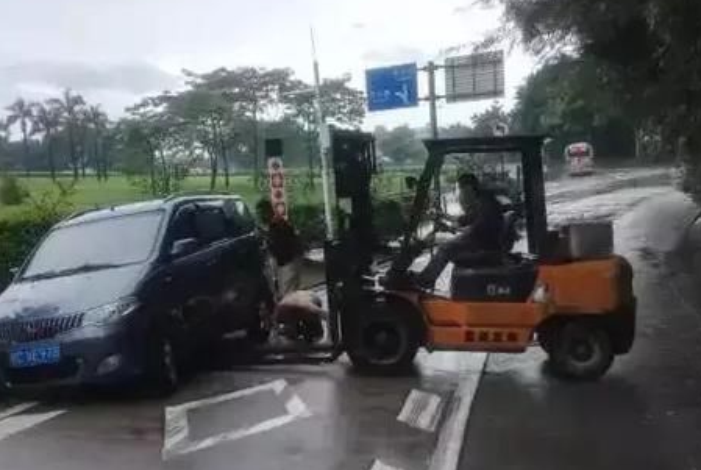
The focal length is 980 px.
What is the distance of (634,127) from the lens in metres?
13.6

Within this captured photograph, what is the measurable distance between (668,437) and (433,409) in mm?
1825

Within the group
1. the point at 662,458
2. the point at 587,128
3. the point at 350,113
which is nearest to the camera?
the point at 662,458

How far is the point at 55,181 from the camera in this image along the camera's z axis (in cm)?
1660

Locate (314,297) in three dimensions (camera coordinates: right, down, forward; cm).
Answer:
(-41, 70, 1106)

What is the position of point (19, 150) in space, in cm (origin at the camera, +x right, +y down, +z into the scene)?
(-1151, -293, 3358)

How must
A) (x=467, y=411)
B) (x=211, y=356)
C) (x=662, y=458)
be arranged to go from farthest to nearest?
(x=211, y=356) > (x=467, y=411) > (x=662, y=458)

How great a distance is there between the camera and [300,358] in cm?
992

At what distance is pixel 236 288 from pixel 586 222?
379cm

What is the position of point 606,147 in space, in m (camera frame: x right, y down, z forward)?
(16.19, -5.55, 62.67)

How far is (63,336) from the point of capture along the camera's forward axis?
7.92m

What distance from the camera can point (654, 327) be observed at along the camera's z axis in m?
11.4

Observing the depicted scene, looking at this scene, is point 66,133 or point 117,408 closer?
point 117,408

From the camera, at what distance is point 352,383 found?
345 inches

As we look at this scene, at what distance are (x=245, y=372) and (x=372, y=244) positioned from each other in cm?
175

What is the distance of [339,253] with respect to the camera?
9.07 m

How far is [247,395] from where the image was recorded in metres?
8.42

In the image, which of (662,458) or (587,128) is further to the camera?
(587,128)

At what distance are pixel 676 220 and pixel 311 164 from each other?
9.59 metres

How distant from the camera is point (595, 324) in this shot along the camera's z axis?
8.56 m

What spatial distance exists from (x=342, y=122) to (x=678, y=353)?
18.6m

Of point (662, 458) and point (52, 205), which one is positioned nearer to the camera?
point (662, 458)

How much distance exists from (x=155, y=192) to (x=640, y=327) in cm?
1085
